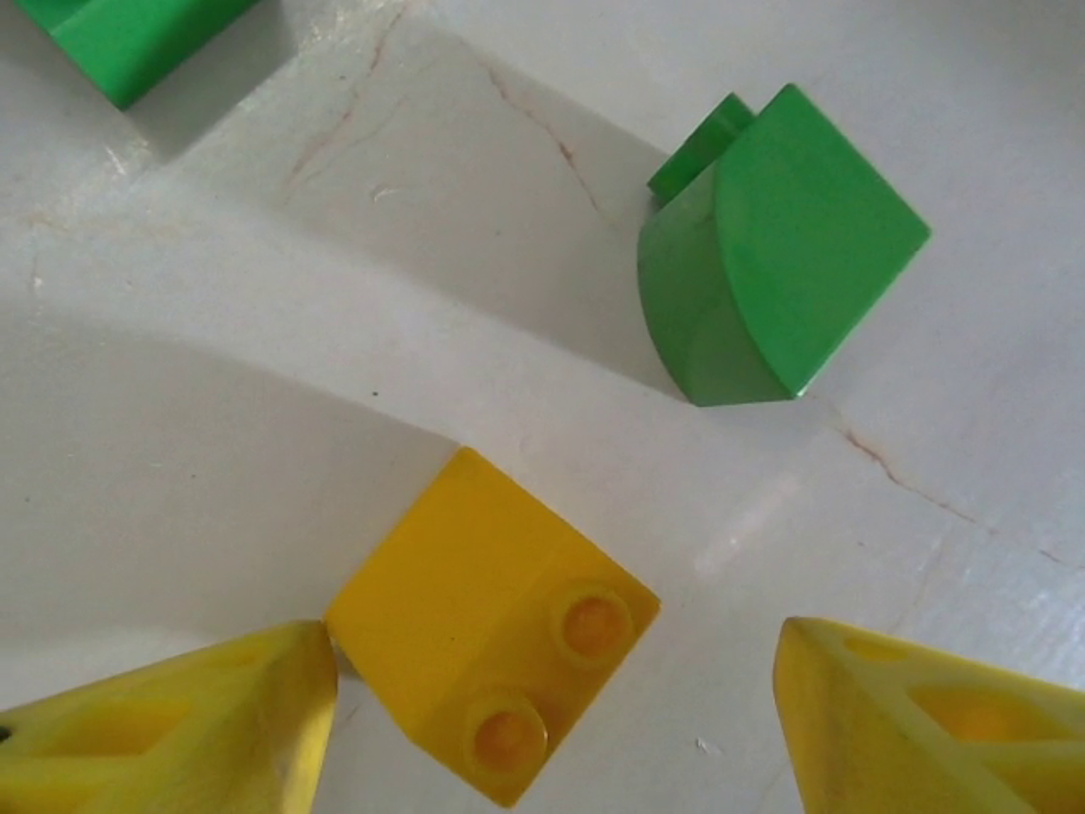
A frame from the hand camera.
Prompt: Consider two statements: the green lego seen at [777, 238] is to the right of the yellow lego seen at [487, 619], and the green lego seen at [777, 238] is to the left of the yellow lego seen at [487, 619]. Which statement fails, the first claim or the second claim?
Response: the second claim

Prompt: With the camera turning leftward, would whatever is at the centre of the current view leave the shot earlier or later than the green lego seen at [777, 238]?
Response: later

